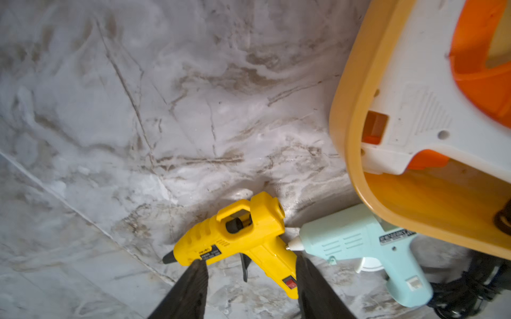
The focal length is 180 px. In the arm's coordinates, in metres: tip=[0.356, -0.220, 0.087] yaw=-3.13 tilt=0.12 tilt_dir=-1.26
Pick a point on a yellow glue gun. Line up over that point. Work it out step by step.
Yellow glue gun: at (245, 227)
Going straight down, the gripper lands at: (254, 212)
Gap right in the image ≈ -0.008 m
Gap up in the image ≈ -0.017 m
Image right, in the arm's axes = (cos(yaw), sin(yaw)) = (cos(-3.13), sin(-3.13)) = (-1.000, -0.012)
Image up, in the arm's axes = (-sin(yaw), cos(yaw)) = (0.012, -1.000)
Move = gap right * image right + gap up * image up = -0.008 * (-1.000, -0.012) + (-0.017) * (0.012, -1.000) = (0.008, 0.017) m
Goal = tip + move = (0.356, -0.220) + (0.008, 0.017) = (0.364, -0.203) m
Length of the move = sqrt(0.008^2 + 0.017^2) = 0.019 m
Lined up before the move (within 0.02 m)? 0.019 < 0.02, so yes
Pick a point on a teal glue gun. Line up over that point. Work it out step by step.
Teal glue gun: at (346, 235)
Going straight down, the gripper lands at: (254, 212)
Gap right in the image ≈ 0.072 m
Gap up in the image ≈ -0.016 m
Image right, in the arm's axes = (cos(yaw), sin(yaw)) = (cos(-3.13), sin(-3.13)) = (-1.000, -0.012)
Image up, in the arm's axes = (-sin(yaw), cos(yaw)) = (0.012, -1.000)
Move = gap right * image right + gap up * image up = 0.072 * (-1.000, -0.012) + (-0.016) * (0.012, -1.000) = (-0.072, 0.015) m
Goal = tip + move = (0.356, -0.220) + (-0.072, 0.015) = (0.284, -0.205) m
Length of the move = sqrt((-0.072)^2 + 0.015^2) = 0.074 m
Lined up before the move (within 0.02 m)? 0.074 >= 0.02, so no
